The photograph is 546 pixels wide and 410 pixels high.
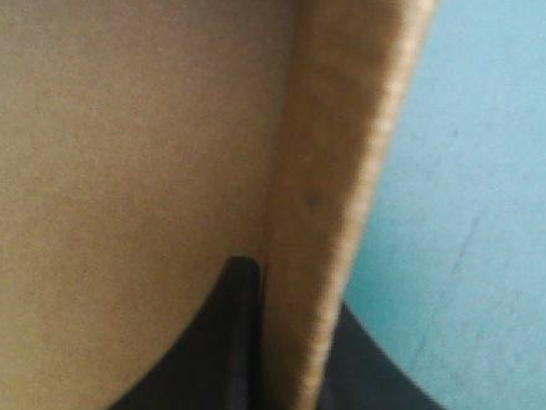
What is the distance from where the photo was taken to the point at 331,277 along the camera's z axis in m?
0.08

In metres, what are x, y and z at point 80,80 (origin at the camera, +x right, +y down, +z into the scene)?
(-0.054, -0.035, 0.169)

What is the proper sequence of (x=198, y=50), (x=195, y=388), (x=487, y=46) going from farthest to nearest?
(x=487, y=46), (x=198, y=50), (x=195, y=388)

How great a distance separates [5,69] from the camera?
0.17 m

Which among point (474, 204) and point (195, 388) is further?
point (474, 204)

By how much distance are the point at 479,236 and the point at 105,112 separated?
168 millimetres

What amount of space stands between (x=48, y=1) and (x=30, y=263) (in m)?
0.08

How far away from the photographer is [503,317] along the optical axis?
0.26 metres

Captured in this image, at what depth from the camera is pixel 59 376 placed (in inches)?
8.29

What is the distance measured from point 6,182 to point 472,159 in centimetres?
18.5

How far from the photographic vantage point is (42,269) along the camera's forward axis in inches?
7.63

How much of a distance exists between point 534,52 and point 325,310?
0.22m

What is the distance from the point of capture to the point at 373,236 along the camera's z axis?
0.27 metres

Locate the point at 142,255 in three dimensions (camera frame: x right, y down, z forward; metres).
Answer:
(-0.041, 0.015, 0.193)

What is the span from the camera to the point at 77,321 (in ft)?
0.66

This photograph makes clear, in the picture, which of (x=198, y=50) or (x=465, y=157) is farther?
(x=465, y=157)

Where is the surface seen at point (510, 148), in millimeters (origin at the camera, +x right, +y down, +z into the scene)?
(102, -24, 263)

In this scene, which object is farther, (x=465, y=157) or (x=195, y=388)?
(x=465, y=157)

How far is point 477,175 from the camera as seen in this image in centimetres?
26.4

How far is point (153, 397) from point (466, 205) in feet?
0.70

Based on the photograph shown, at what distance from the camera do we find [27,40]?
0.16m

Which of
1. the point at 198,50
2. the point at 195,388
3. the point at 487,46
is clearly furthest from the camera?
the point at 487,46
